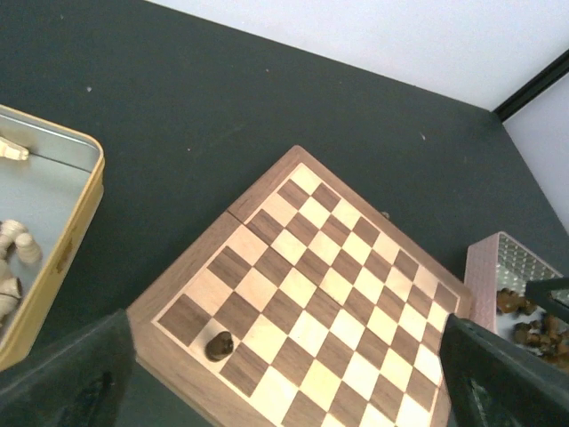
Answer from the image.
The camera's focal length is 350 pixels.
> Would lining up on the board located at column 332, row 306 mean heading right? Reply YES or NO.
YES
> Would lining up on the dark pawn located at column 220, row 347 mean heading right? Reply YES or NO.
NO
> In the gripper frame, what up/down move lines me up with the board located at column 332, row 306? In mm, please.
down: 151 millimetres
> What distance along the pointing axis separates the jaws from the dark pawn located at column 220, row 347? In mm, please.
about 107 millimetres
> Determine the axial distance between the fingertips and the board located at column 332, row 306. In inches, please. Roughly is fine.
about 8 inches
